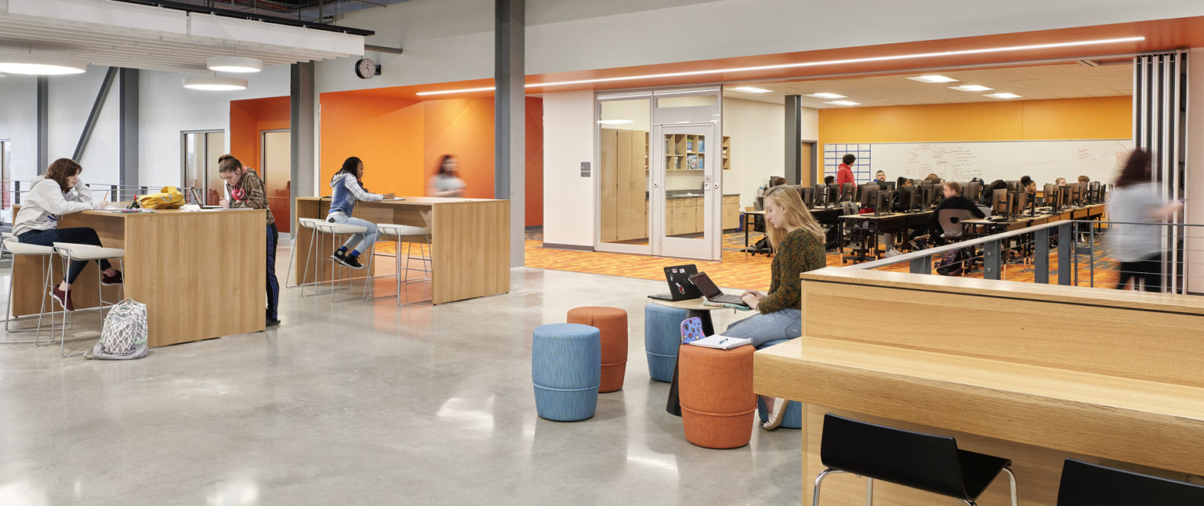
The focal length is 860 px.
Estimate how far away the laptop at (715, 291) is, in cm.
437.9
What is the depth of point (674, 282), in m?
4.562
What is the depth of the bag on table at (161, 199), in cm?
653.5
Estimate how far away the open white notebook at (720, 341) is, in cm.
411.7
